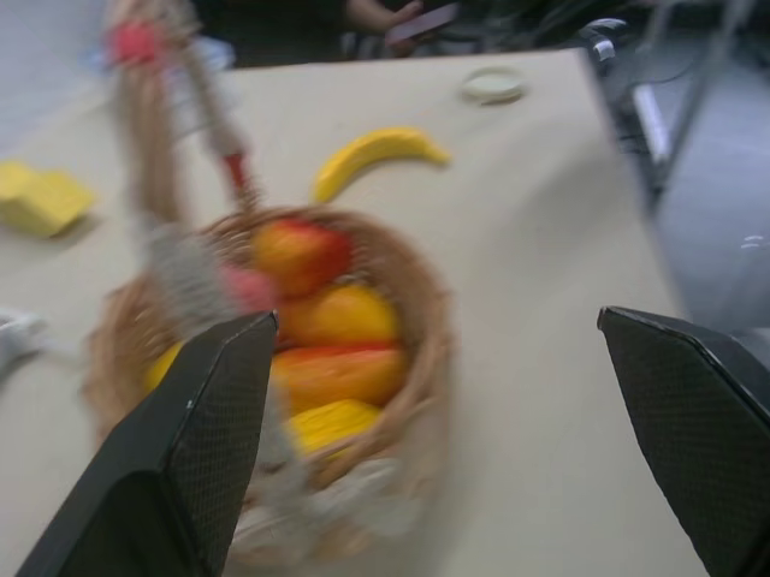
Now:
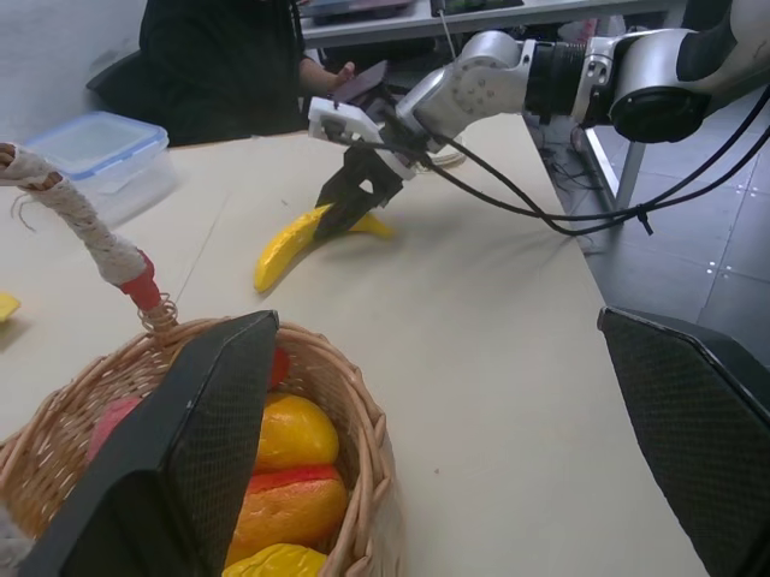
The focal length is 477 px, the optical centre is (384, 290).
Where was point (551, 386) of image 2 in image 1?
[591, 305]
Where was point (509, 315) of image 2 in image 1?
[556, 241]
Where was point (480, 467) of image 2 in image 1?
[520, 365]
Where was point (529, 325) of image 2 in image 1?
[575, 251]
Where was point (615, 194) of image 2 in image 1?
[660, 159]
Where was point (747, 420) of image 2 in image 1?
on the gripper
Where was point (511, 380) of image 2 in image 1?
[554, 297]
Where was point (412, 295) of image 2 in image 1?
[464, 216]
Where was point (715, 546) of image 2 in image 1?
on the gripper
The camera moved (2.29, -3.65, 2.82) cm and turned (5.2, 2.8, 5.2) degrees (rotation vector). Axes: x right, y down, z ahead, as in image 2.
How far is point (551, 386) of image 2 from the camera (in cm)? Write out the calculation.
Same point in image 1: (591, 305)
Lens distortion: small
Without the rotation = (591, 305) rotated by (-5.2, -2.8, -5.2) degrees = (567, 330)
Shift in y = 330 - 386 = -56 px
Pixels from centre = 330 - 290 = 40 px
Depth = (focal length × move down - pixels from centre × move ahead) / shift = (477 × (-3.65) - 40 × 2.82) / (-56) = (-1741.05 - 112.8) / (-56) = -1853.85 / (-56) = 33.1 cm
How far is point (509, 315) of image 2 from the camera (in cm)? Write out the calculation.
Same point in image 1: (556, 241)
Lens distortion: small
Without the rotation = (556, 241) rotated by (-5.2, -2.8, -5.2) degrees = (526, 271)
Shift in y = 271 - 315 = -44 px
Pixels from centre = 271 - 290 = -19 px
Depth = (focal length × move down - pixels from centre × move ahead) / shift = (477 × (-3.65) - (-19) × 2.82) / (-44) = (-1741.05 - (-53.58)) / (-44) = -1687.47 / (-44) = 38.4 cm
